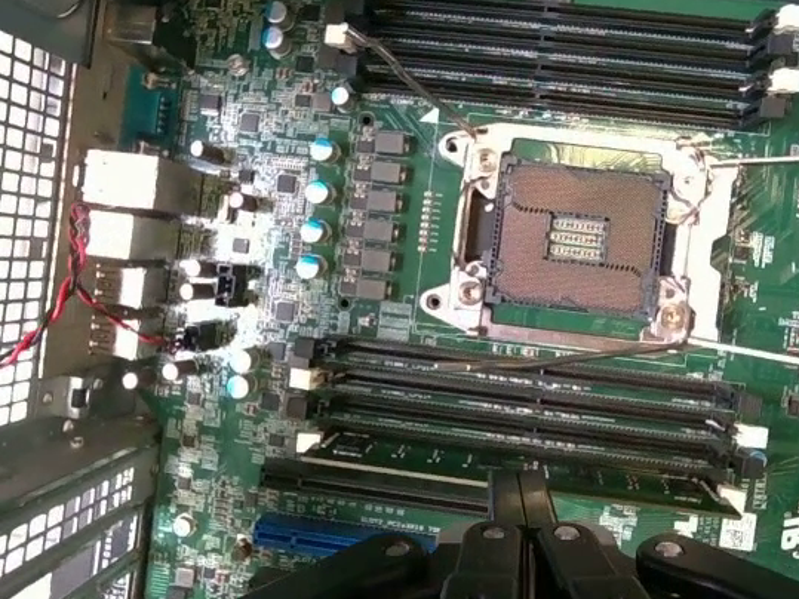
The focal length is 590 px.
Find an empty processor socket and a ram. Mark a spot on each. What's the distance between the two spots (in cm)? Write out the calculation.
Empty processor socket: at (577, 233), depth ~ 20.7 cm
Ram: at (624, 484), depth ~ 19.4 cm
Gap in the image plane ~ 8.6 cm
Depth gap = 20.7 - 19.4 = 1.3 cm
Distance = sqrt(gap in the image plane**2 + depth gap**2) = sqrt(8.6**2 + 1.3**2) = 8.7 cm
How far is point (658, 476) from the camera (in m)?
0.20
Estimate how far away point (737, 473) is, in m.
0.19
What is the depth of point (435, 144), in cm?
21.0
